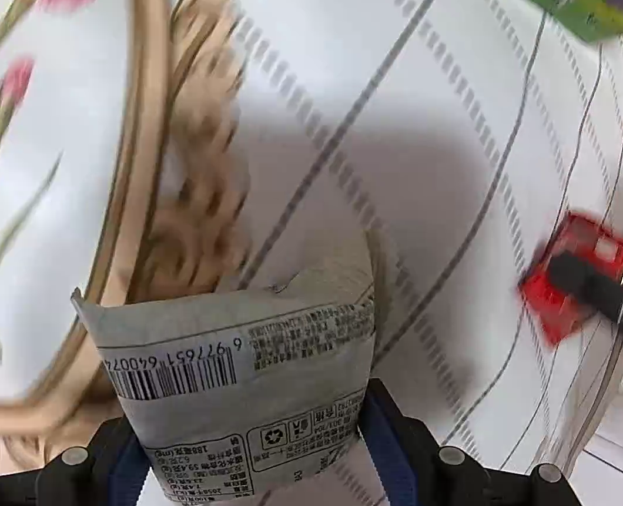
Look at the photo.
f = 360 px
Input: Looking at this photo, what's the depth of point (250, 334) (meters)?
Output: Estimated at 0.077 m.
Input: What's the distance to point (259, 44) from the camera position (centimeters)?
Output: Around 8.4 cm.
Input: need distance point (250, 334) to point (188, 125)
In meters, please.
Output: Around 0.053 m, point to point.
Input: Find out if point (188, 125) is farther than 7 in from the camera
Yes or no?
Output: no
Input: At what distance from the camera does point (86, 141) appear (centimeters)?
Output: Maybe 7.4 cm.
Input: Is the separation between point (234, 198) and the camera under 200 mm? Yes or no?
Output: yes
